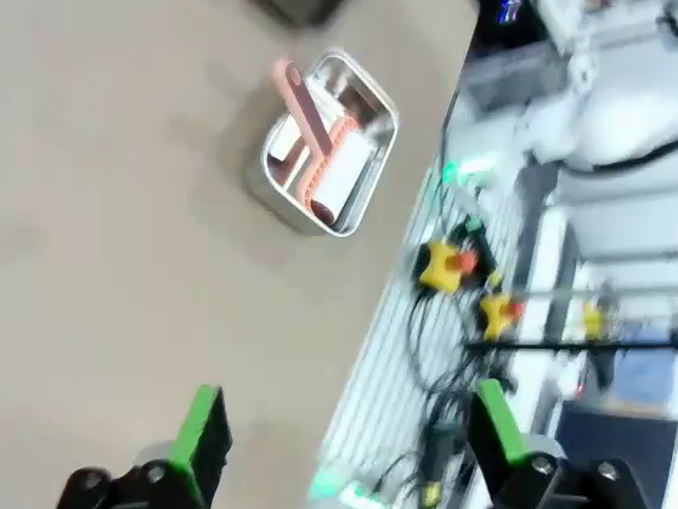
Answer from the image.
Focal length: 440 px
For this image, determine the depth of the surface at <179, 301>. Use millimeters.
371 millimeters
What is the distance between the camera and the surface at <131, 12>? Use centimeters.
34.7 centimeters
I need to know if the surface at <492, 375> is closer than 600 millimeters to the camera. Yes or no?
no
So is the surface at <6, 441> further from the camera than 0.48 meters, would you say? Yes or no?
no
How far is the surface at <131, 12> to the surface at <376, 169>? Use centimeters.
30.5 centimeters
